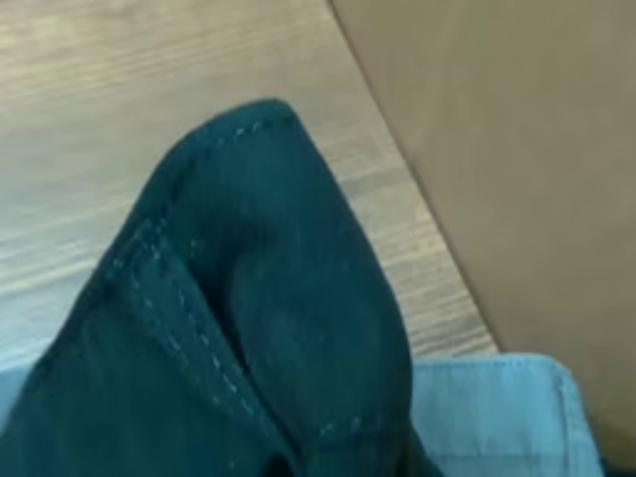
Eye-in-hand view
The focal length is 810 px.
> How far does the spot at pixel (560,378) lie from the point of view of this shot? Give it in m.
I'd say 0.284 m.
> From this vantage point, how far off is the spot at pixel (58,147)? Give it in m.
Looks like 0.402 m.
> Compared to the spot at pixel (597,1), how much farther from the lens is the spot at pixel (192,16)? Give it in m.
0.203 m more distance.
